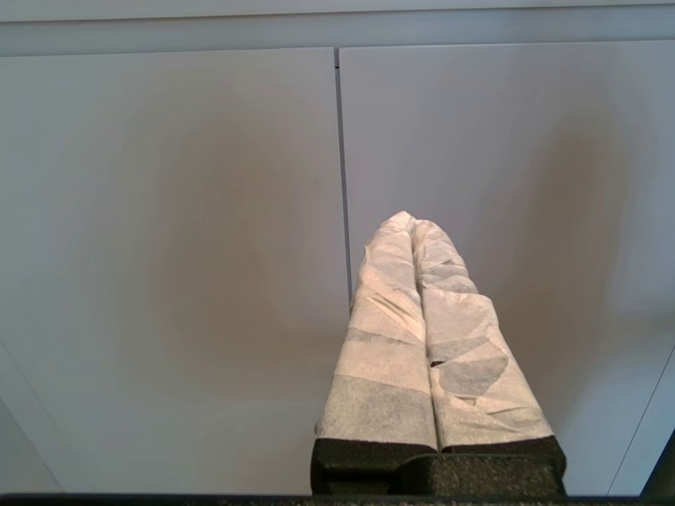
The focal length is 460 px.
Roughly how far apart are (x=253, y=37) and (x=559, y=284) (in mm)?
472

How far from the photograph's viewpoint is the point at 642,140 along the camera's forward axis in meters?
0.490

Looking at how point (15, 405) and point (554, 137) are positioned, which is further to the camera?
point (15, 405)

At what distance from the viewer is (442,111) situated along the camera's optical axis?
48.5 cm

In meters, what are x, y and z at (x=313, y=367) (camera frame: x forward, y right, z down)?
(0.703, -0.035, 0.173)

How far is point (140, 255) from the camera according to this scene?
606mm

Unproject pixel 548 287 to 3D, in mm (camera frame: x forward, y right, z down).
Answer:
(604, 283, 47)

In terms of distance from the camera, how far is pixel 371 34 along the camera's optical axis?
45.3cm

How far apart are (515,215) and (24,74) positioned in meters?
0.546

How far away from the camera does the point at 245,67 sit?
474mm

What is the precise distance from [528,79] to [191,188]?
386 mm

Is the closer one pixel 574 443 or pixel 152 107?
pixel 152 107

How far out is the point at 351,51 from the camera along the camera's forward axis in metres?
0.459

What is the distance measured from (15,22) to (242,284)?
1.156 feet

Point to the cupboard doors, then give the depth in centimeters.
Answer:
(131,246), 59.9 centimeters

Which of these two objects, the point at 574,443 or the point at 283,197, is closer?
the point at 283,197

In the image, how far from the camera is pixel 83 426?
79.8cm

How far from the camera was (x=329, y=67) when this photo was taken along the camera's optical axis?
1.537ft
